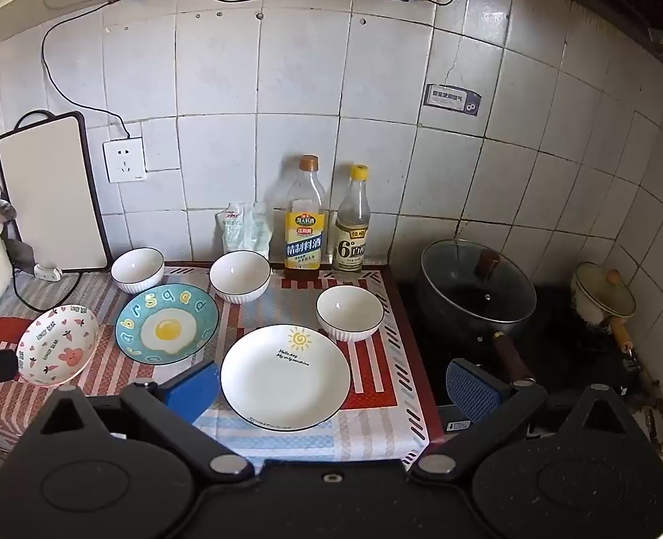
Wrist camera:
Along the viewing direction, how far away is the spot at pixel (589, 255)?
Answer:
0.868m
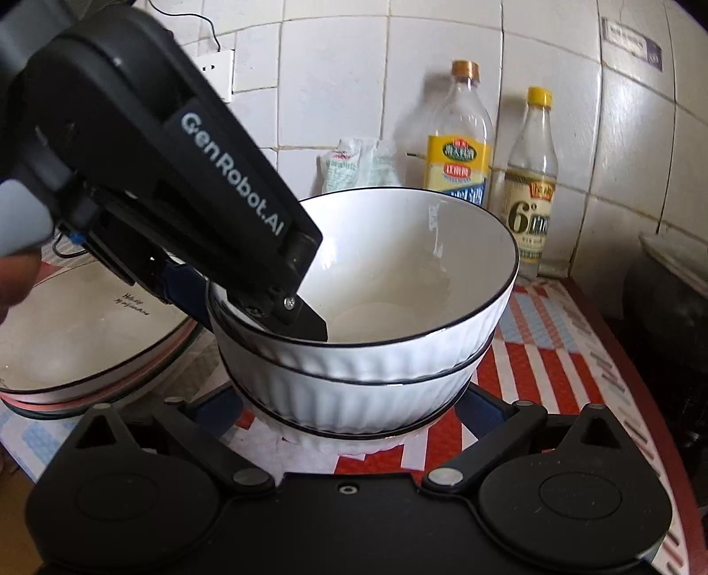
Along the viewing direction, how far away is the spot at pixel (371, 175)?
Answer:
0.400m
